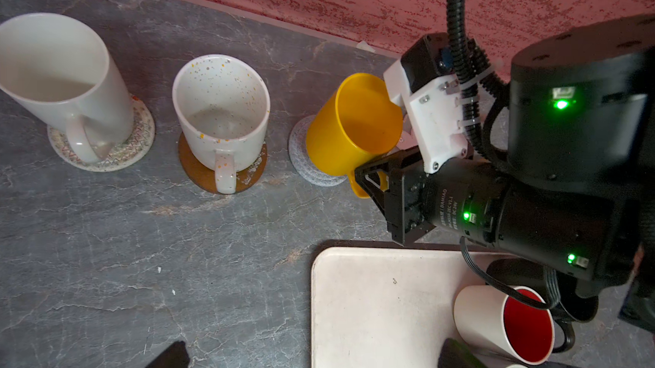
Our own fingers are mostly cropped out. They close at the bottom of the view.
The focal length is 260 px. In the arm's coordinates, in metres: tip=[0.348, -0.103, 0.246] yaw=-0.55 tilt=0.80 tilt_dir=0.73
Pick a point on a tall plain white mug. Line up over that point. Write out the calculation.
Tall plain white mug: pixel (54, 73)
Going straight down, the gripper lands at: (259, 309)
Error right in the image ≈ -0.216 m
Error up in the image ≈ 0.213 m
Image right, in the arm's axes = (cos(yaw), sin(yaw)) = (cos(-0.55), sin(-0.55)) = (0.853, -0.523)
Image up, in the arm's axes = (-sin(yaw), cos(yaw)) = (0.523, 0.853)
Move = error right · image right + error up · image up = -0.216 · (0.853, -0.523) + 0.213 · (0.523, 0.853) = (-0.073, 0.295) m
Target = tip + move = (0.348, -0.103) + (-0.073, 0.295) = (0.275, 0.192) m
Length of the move = √((-0.073)² + 0.295²) = 0.304 m
Lined up already (within 0.02 m)? 0.304 ≥ 0.02, so no
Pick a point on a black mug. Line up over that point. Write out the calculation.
Black mug: pixel (516, 272)
Going straight down, the gripper lands at: (259, 309)
Error right in the image ≈ 0.359 m
Error up in the image ≈ 0.043 m
Image right, in the arm's axes = (cos(yaw), sin(yaw)) = (cos(-0.55), sin(-0.55)) = (0.853, -0.523)
Image up, in the arm's axes = (-sin(yaw), cos(yaw)) = (0.523, 0.853)
Move = error right · image right + error up · image up = 0.359 · (0.853, -0.523) + 0.043 · (0.523, 0.853) = (0.329, -0.151) m
Target = tip + move = (0.348, -0.103) + (0.329, -0.151) = (0.677, -0.254) m
Length of the move = √(0.329² + (-0.151)²) = 0.362 m
Lined up already (within 0.02 m)? 0.362 ≥ 0.02, so no
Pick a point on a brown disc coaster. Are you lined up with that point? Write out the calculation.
Brown disc coaster: pixel (196, 173)
Going straight down, the gripper lands at: (259, 309)
Error right in the image ≈ -0.087 m
Error up in the image ≈ 0.151 m
Image right, in the arm's axes = (cos(yaw), sin(yaw)) = (cos(-0.55), sin(-0.55)) = (0.853, -0.523)
Image up, in the arm's axes = (-sin(yaw), cos(yaw)) = (0.523, 0.853)
Move = error right · image right + error up · image up = -0.087 · (0.853, -0.523) + 0.151 · (0.523, 0.853) = (0.005, 0.174) m
Target = tip + move = (0.348, -0.103) + (0.005, 0.174) = (0.353, 0.071) m
Length of the move = √(0.005² + 0.174²) = 0.174 m
Lined up (within 0.02 m)? 0.174 ≥ 0.02, so no
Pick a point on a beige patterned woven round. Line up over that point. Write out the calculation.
Beige patterned woven round: pixel (129, 148)
Going straight down, the gripper lands at: (259, 309)
Error right in the image ≈ -0.164 m
Error up in the image ≈ 0.174 m
Image right, in the arm's axes = (cos(yaw), sin(yaw)) = (cos(-0.55), sin(-0.55)) = (0.853, -0.523)
Image up, in the arm's axes = (-sin(yaw), cos(yaw)) = (0.523, 0.853)
Move = error right · image right + error up · image up = -0.164 · (0.853, -0.523) + 0.174 · (0.523, 0.853) = (-0.049, 0.234) m
Target = tip + move = (0.348, -0.103) + (-0.049, 0.234) = (0.299, 0.131) m
Length of the move = √((-0.049)² + 0.234²) = 0.239 m
Lined up already (within 0.02 m)? 0.239 ≥ 0.02, so no
